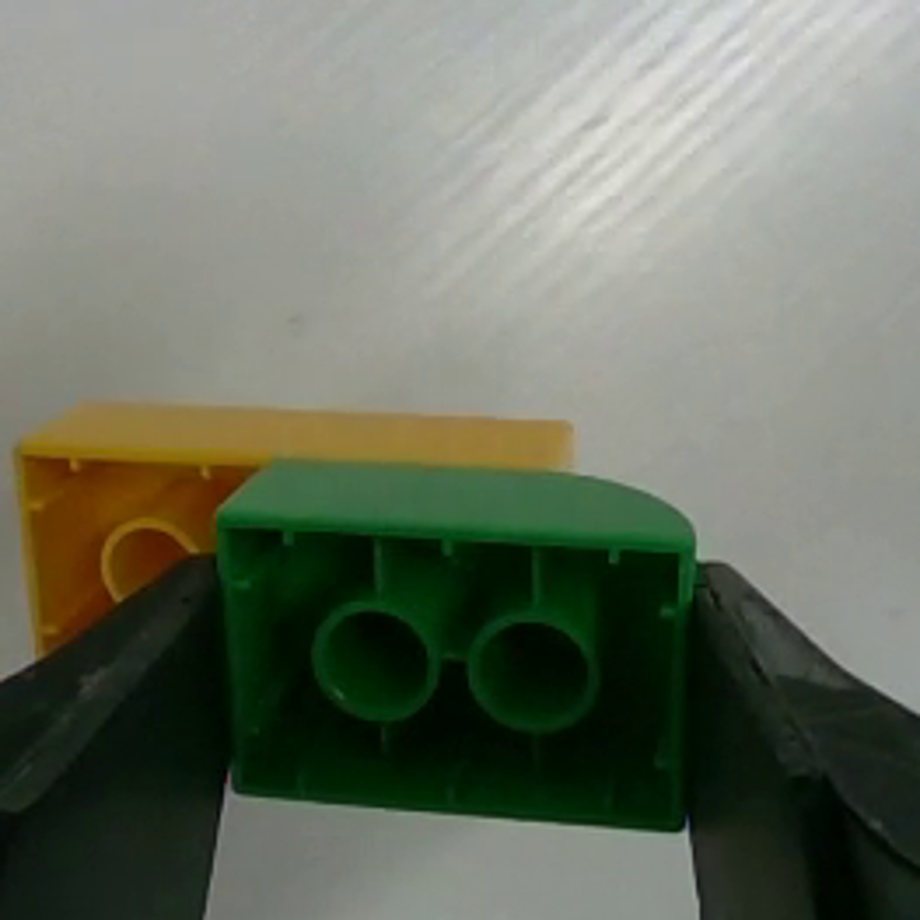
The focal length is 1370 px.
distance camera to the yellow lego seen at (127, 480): 17 cm
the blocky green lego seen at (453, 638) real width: 4 cm
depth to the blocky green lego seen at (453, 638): 13 cm
